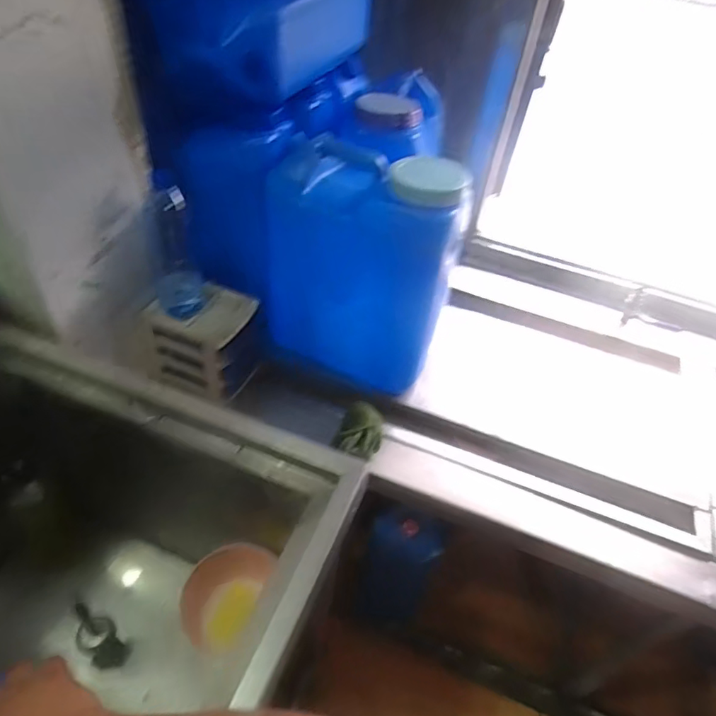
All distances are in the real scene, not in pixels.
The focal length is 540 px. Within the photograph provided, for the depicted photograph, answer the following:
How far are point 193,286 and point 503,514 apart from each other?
0.68 meters

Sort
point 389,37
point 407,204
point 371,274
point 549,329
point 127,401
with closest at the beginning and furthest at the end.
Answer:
point 127,401, point 407,204, point 371,274, point 549,329, point 389,37

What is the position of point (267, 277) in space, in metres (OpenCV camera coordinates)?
(-0.177, -0.158, 1.063)

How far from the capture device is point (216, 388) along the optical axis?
3.273 feet

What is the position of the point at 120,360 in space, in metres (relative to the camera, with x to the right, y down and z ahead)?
(-0.429, 0.004, 0.980)

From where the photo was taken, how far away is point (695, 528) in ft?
3.06

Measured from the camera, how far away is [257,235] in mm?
1036

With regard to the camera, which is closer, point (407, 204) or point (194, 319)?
point (407, 204)

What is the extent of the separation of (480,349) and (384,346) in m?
0.47

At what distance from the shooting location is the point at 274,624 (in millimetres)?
528

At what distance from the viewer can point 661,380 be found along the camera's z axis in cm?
130.9

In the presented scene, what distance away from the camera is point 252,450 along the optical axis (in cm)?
69.7

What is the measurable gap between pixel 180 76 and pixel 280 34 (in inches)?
6.95

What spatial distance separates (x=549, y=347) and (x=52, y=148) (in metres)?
1.14

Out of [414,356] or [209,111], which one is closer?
[209,111]

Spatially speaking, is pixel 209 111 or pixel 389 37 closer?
pixel 209 111

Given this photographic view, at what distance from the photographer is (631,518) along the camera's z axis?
93.8cm

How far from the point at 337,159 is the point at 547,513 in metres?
0.72

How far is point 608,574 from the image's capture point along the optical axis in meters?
0.89

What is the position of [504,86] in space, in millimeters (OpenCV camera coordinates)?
(333, -618, 1234)

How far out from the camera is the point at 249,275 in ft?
3.47

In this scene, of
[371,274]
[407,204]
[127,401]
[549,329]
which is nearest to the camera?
[127,401]

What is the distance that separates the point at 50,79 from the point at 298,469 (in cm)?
55.6
